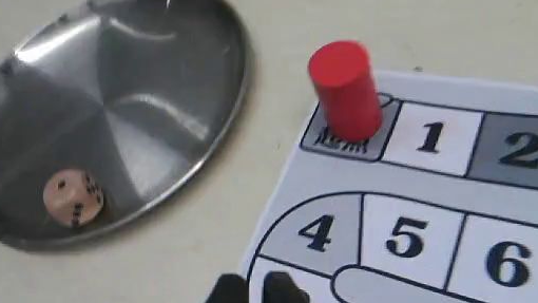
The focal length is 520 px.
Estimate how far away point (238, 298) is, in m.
0.101
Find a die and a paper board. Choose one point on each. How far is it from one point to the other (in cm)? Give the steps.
Die: pixel (74, 197), depth: about 33.2 cm
Paper board: pixel (407, 132), depth: about 32.5 cm
Offset across the image: about 21.4 cm
Depth offset = 33.2 - 32.5 = 0.7 cm
Distance = sqrt(offset across the image^2 + depth offset^2) = sqrt(21.4^2 + 0.7^2) = 21.4 cm
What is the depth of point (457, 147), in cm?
30.7
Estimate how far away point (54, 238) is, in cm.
35.4
